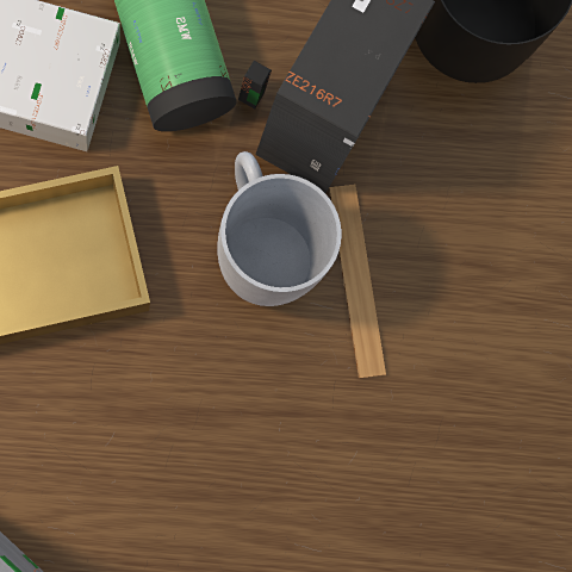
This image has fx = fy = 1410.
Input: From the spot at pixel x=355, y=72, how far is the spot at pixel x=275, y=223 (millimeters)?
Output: 155 mm
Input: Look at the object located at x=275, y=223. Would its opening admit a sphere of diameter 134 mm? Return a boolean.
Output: False
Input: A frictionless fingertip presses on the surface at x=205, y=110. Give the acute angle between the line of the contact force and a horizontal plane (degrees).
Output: 0°
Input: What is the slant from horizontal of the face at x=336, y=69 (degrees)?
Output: 0°
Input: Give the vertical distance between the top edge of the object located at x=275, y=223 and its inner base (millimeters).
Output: 87 mm
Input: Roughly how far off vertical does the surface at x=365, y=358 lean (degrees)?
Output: 90°
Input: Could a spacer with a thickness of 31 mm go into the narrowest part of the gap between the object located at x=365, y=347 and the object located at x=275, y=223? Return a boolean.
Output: False
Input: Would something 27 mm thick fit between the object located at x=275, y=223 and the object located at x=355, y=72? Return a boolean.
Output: False
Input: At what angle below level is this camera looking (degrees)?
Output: 77°
